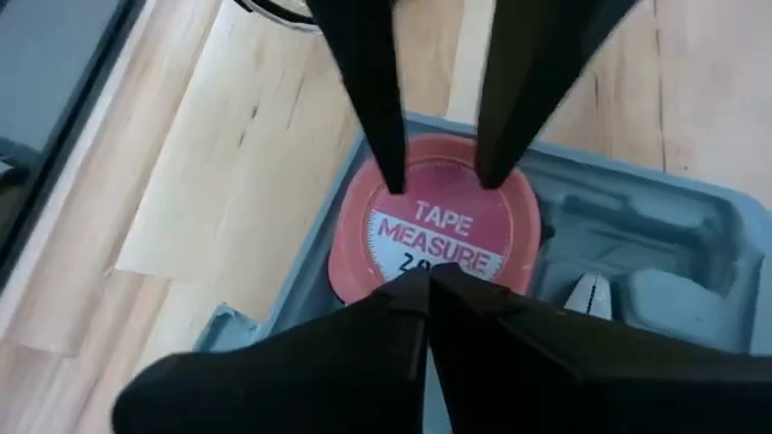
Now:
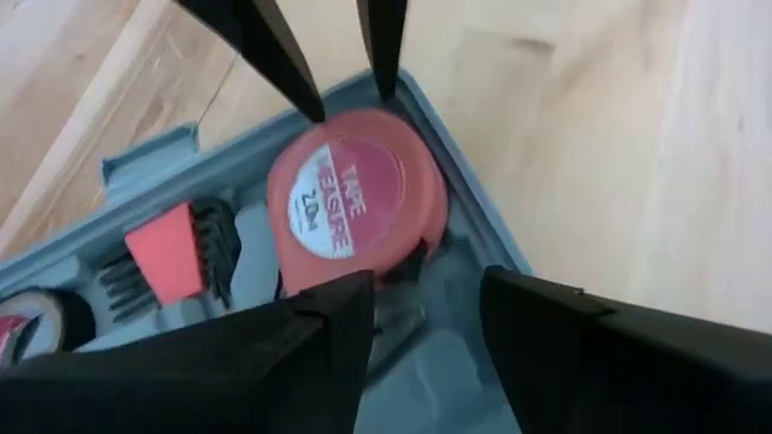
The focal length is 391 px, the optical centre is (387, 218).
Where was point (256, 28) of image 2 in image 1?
moved
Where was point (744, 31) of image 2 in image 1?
out of view
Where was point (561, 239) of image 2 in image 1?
out of view
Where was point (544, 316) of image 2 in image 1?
on the gripper
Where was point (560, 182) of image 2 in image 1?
out of view
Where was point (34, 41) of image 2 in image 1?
[252, 182]
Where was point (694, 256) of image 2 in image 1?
out of view
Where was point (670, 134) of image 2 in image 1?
out of view
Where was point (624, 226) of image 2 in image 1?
out of view
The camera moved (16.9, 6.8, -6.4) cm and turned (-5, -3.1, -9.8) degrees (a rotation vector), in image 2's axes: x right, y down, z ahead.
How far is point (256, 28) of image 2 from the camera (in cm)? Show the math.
Match in image 1: it moved, so can't triangulate
Estimated depth ≈ 10.2 cm
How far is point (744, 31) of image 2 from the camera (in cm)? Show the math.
Match in image 1: out of view, so can't triangulate
Estimated depth ≈ 14.9 cm
